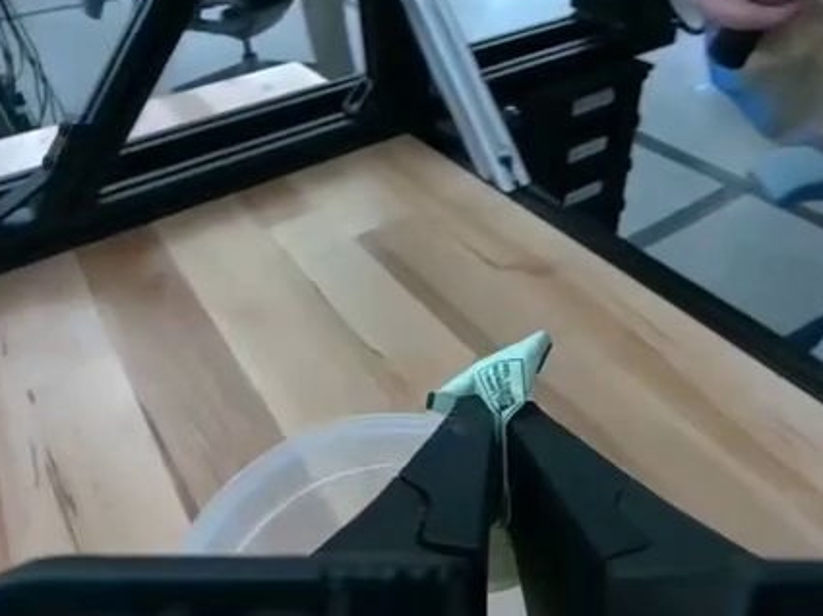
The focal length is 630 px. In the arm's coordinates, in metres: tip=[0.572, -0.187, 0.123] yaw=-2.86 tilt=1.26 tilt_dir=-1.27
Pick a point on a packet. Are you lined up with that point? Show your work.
Packet: pixel (514, 359)
Where the gripper would land if lowered straight down: below the image
Gap right in the image ≈ 0.004 m
Gap up in the image ≈ 0.012 m
Image right, in the arm's axes = (cos(yaw), sin(yaw)) = (cos(-2.86), sin(-2.86)) = (-0.961, -0.278)
Image up, in the arm's axes = (-sin(yaw), cos(yaw)) = (0.278, -0.961)
Move = gap right × image right + gap up × image up = 0.004 × (-0.961, -0.278) + 0.012 × (0.278, -0.961) = (-0.001, -0.013) m
New position = tip + move = (0.572, -0.187) + (-0.001, -0.013) = (0.571, -0.200) m
Distance to move = √((-0.001)² + (-0.013)²) = 0.013 m
Lined up (within 0.02 m)? 0.013 < 0.02, so yes
